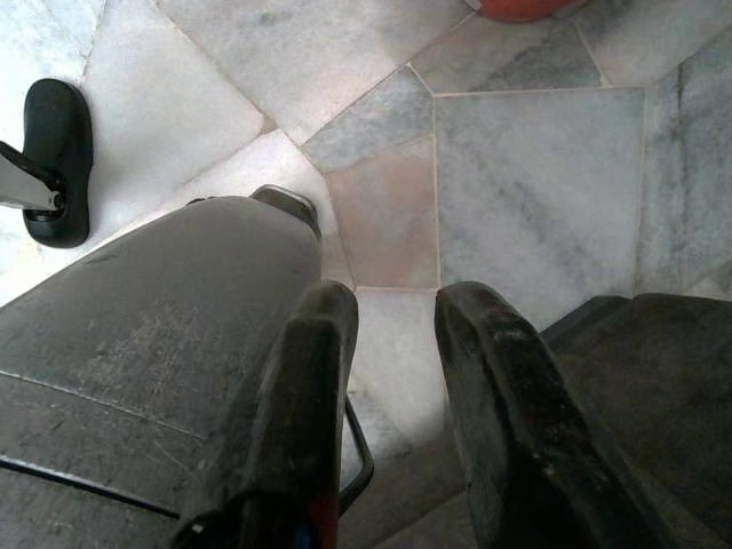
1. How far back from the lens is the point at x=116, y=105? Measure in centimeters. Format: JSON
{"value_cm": 55.1}
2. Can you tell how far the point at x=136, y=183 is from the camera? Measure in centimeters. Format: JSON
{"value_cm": 57.3}
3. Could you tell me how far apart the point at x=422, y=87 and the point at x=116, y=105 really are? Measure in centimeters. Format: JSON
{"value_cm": 37.3}
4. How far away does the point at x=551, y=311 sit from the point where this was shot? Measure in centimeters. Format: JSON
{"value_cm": 66.3}
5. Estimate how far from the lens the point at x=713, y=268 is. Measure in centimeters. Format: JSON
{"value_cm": 68.1}
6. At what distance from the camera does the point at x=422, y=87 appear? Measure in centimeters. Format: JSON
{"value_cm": 57.8}
